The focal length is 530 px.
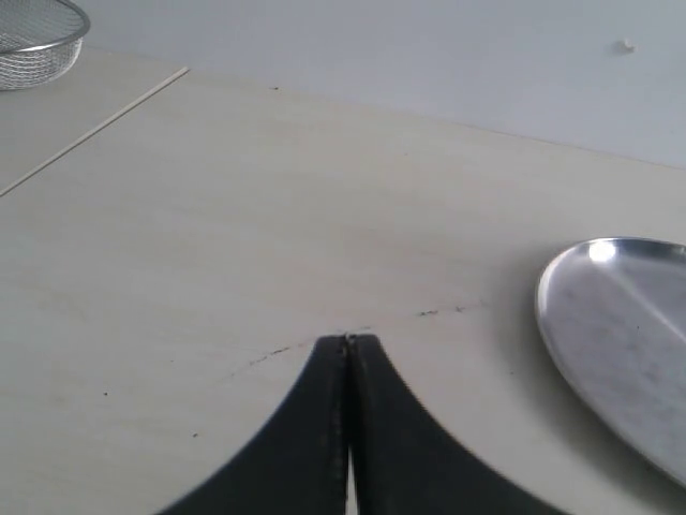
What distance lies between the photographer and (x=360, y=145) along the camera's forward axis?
58.3 cm

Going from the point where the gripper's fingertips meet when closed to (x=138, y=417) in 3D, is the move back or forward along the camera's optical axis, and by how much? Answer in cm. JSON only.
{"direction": "forward", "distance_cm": 16.8}

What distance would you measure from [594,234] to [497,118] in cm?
21.3

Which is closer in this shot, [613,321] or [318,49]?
[613,321]

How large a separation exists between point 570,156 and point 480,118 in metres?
0.11

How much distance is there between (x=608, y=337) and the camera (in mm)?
379

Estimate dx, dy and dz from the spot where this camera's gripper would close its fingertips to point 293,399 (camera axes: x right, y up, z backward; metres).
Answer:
(-0.010, 0.005, 0.033)

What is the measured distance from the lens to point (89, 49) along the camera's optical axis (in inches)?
27.94

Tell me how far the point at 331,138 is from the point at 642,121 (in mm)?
358

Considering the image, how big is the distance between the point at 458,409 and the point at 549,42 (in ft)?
1.45

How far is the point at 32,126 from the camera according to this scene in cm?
52.9

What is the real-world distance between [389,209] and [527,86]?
0.26 metres

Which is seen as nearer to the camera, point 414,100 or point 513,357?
point 513,357

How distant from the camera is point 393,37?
2.015 ft

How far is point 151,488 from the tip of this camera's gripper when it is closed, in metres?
0.19

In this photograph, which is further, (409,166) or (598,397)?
(409,166)

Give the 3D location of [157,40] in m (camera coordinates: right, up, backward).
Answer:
(-0.237, 0.249, -0.686)

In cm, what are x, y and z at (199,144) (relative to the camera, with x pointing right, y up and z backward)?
(-14.5, 9.1, -54.2)

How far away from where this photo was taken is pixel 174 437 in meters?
0.28

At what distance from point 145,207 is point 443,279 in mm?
252

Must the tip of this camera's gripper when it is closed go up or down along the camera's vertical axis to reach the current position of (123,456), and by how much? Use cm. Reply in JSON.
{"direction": "down", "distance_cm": 8.1}

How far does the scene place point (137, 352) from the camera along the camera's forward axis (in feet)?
1.06

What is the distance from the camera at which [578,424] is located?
12.54 inches

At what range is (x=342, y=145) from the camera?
57.8 centimetres

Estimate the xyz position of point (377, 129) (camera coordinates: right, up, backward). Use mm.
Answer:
(43, 123, -621)

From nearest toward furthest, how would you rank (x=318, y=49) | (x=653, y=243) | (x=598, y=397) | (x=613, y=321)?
(x=598, y=397)
(x=613, y=321)
(x=653, y=243)
(x=318, y=49)

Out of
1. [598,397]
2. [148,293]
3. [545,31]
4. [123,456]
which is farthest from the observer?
[545,31]
